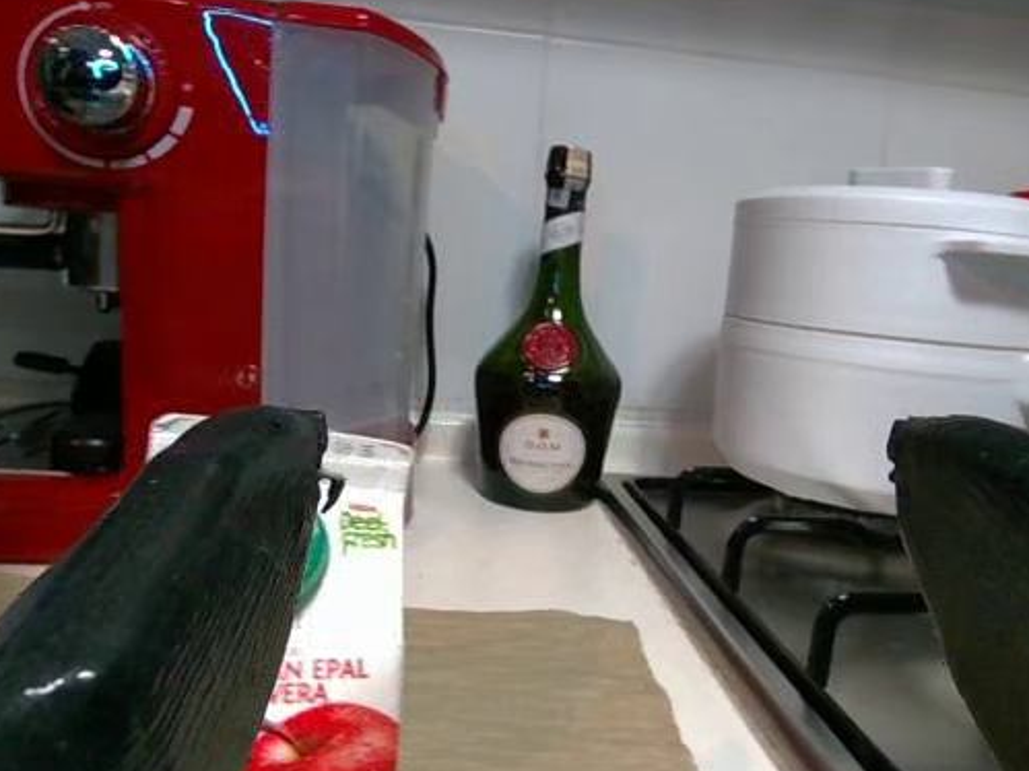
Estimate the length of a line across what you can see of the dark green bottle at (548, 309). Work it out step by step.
True span ≈ 23.3 cm
Opposite edges: (548, 153), (548, 510)
Apparent span = 510 − 153 = 357 px
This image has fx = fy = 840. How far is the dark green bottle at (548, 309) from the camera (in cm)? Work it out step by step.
Distance from the camera = focal length × true span ÷ apparent span = 840 × 23.3 ÷ 357 = 54.8 cm
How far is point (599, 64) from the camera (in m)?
0.626
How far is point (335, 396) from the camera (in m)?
0.417
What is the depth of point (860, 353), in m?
0.429
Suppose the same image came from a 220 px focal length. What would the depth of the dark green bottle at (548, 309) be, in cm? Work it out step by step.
Distance from the camera = focal length × true span ÷ apparent span = 220 × 23.3 ÷ 357 = 14.4 cm
